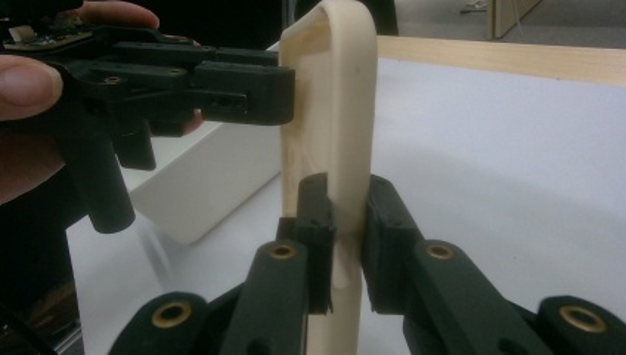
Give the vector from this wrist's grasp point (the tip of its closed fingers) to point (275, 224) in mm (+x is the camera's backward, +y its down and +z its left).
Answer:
(-207, 40, 46)

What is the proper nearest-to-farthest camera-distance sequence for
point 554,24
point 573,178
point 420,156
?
1. point 573,178
2. point 420,156
3. point 554,24

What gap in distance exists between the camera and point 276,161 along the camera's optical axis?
0.359 meters

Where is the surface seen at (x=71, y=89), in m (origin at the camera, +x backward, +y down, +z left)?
(-0.113, -0.031, 0.086)

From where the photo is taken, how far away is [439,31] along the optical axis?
1923mm

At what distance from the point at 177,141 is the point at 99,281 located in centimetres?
17.8

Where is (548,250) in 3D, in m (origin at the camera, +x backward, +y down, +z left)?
(-0.214, 0.049, -0.158)

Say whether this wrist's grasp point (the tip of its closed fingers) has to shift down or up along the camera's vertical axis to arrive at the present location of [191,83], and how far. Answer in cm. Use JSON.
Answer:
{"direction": "up", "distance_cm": 4.5}

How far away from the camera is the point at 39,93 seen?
0.108 metres

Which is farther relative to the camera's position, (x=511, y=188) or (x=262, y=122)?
(x=511, y=188)

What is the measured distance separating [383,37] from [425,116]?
0.300 meters

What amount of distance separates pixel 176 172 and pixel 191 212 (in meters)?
0.047

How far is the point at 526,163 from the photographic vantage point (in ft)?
0.873

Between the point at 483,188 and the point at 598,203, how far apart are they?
7.2 centimetres

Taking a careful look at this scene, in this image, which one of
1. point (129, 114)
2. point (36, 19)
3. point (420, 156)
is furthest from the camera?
point (420, 156)

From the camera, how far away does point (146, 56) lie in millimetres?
159

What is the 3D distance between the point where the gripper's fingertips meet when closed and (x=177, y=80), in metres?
0.075

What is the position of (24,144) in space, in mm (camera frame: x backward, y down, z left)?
(-176, -18, 159)

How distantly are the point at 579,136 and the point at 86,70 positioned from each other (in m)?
0.340

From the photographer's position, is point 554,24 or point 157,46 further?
point 554,24

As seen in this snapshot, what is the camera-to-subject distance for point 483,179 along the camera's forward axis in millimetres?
270

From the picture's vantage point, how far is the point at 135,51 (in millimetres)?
158

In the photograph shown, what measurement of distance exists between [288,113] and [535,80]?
31.9 centimetres

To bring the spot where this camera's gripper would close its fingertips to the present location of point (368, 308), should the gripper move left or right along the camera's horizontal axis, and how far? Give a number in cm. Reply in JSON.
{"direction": "right", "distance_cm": 3.1}

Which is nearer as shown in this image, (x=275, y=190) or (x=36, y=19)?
(x=36, y=19)

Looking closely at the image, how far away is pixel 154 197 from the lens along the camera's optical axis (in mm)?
292

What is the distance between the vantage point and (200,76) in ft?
0.417
